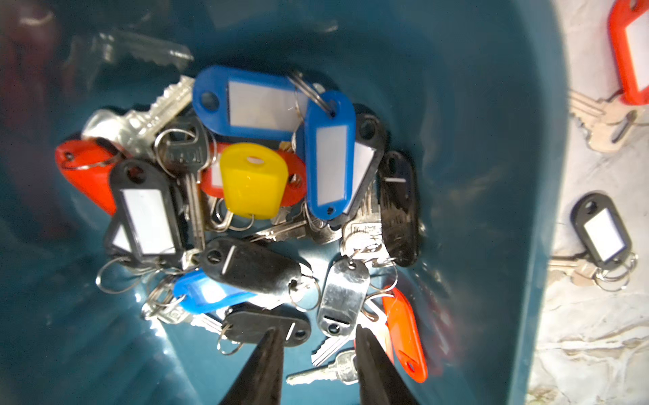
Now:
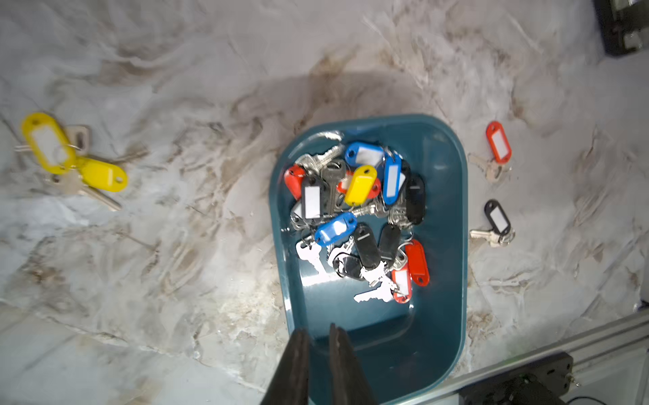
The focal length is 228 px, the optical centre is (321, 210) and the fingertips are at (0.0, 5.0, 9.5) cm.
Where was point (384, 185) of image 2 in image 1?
[310, 177]
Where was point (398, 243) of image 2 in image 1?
[362, 297]
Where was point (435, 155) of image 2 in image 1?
[454, 97]
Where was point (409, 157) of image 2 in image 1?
[382, 101]
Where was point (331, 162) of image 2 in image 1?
[170, 126]
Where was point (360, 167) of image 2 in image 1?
[240, 144]
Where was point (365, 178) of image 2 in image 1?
[256, 178]
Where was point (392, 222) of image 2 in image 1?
[351, 254]
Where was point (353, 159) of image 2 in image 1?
[218, 115]
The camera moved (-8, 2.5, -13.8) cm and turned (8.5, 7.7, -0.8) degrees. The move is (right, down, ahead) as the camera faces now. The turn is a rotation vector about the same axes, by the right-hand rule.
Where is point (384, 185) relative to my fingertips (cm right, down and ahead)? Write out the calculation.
Match in image 1: (310, 177)
Lens distortion: small
With the camera's turn undone = (310, 177) rotated by (-8.5, -7.7, 0.8) degrees = (279, 210)
Parallax in x = 279 - 384 = -105 px
Pixels from centre = 279 - 321 = -42 px
Depth = (focal length * move right - pixels from centre * move ahead) / parallax = (228 * (-8) - (-42) * (-13.8)) / (-105) = (-1824 - 579.6) / (-105) = -2403.6 / (-105) = 22.9 cm
Right of the camera: about 6.4 cm
Down from the camera: about -2.3 cm
Offset = (right, down, depth) - fingertips = (6.4, -2.3, 22.9) - (0.0, 5.0, 9.5) = (6.4, -7.3, 13.4) cm
Between the fingers? no
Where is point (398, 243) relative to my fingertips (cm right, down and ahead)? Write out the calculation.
Match in image 1: (362, 297)
Lens distortion: small
With the camera's turn undone = (362, 297) rotated by (-8.5, -7.7, 0.8) degrees = (331, 337)
Parallax in y = 337 - 243 = 94 px
Pixels from centre = 337 - 210 = 127 px
Depth = (focal length * move down - pixels from centre * move ahead) / parallax = (228 * 2.5 - 127 * (-13.8)) / 94 = (570 - (-1752.6)) / 94 = 2322.6 / 94 = 24.7 cm
Right of the camera: about 8.3 cm
Down from the camera: about 3.3 cm
Offset = (right, down, depth) - fingertips = (8.3, 3.3, 24.7) - (0.0, 5.0, 9.5) = (8.3, -1.7, 15.2) cm
Between the fingers? no
